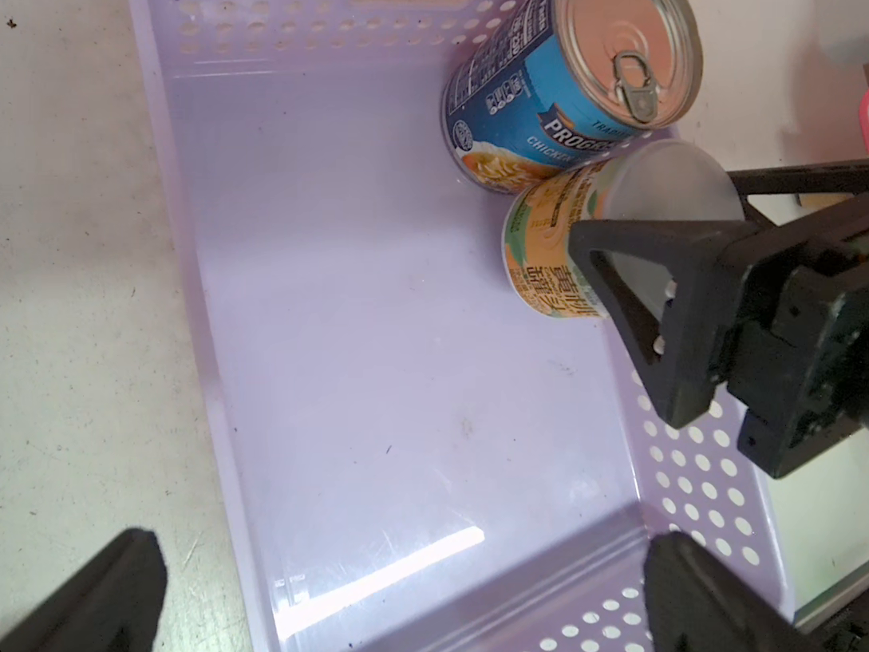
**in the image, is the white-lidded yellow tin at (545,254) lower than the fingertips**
no

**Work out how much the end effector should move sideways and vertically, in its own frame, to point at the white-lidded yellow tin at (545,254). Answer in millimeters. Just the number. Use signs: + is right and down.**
(74, 32)

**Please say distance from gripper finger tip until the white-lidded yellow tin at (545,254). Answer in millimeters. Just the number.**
197

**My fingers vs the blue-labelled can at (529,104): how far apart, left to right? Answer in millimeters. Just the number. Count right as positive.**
61

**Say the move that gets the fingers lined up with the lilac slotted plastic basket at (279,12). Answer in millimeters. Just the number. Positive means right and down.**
(-54, -72)

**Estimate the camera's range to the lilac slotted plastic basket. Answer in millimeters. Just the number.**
239

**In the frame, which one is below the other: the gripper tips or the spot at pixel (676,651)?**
the spot at pixel (676,651)

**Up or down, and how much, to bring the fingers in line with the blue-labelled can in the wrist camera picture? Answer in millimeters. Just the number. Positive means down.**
-35

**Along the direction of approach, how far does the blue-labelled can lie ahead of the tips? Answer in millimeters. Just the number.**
195

